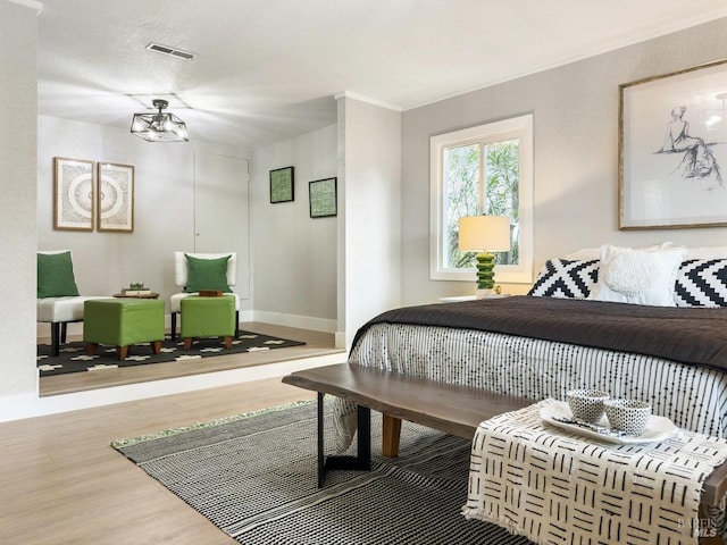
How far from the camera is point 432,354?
2.11m

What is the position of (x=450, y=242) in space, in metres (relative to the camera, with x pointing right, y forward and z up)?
(0.80, 4.87, 0.28)

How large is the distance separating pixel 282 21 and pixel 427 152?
207 centimetres

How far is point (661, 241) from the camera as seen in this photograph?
3.45 meters

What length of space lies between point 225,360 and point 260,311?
9.34ft

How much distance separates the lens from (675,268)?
282cm

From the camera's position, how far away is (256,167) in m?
7.03

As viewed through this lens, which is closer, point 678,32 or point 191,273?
point 678,32

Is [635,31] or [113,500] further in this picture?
[635,31]

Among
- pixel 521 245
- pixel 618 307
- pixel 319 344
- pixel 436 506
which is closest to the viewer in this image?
pixel 436 506

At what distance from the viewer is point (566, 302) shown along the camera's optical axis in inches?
108

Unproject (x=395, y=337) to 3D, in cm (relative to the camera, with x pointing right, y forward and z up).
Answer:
(14, 228, -28)

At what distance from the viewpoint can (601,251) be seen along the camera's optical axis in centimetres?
320

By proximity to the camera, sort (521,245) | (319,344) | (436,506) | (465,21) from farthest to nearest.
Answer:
(319,344) → (521,245) → (465,21) → (436,506)

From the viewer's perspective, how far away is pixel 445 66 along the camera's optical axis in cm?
412

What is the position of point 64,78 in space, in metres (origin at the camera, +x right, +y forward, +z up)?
(-2.47, 4.34, 1.60)

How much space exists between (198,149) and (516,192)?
161 inches

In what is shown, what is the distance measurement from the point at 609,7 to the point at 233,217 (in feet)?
16.3

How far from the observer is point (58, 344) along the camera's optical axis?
4.34 m

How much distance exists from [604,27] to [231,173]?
477cm

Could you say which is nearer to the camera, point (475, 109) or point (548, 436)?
point (548, 436)

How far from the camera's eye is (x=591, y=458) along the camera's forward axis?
117 centimetres

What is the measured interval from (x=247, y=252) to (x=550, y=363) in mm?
5766
